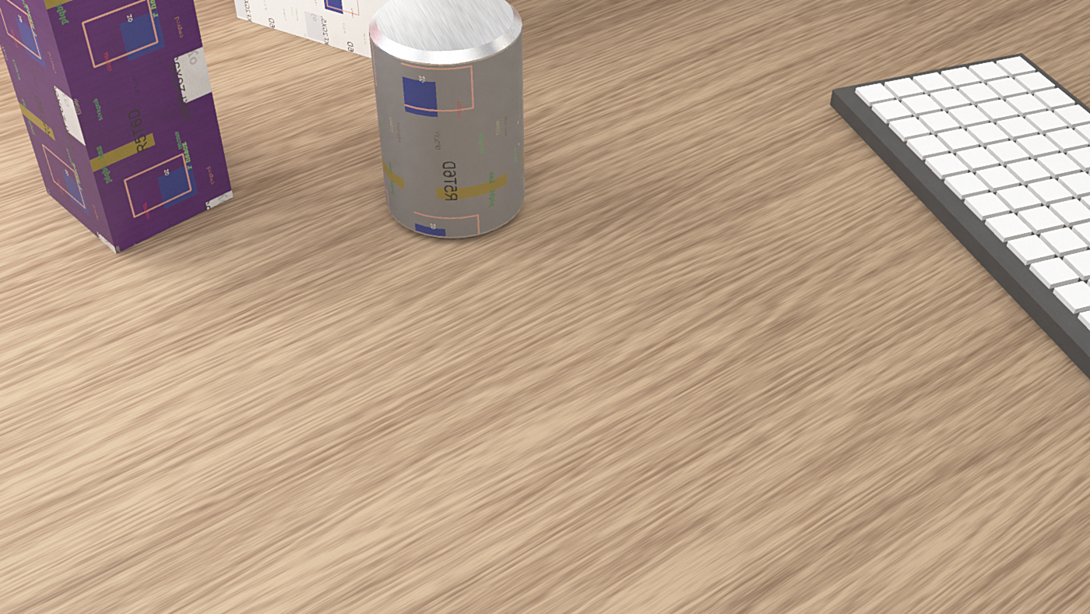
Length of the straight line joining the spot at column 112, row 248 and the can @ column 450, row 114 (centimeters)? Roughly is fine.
19
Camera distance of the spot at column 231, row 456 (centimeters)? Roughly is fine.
55
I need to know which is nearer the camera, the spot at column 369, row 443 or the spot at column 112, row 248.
spot at column 369, row 443
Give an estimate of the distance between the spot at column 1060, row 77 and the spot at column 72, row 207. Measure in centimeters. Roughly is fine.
58
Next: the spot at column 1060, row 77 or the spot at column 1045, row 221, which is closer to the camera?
spot at column 1045, row 221
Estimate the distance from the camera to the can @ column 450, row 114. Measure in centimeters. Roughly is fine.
61
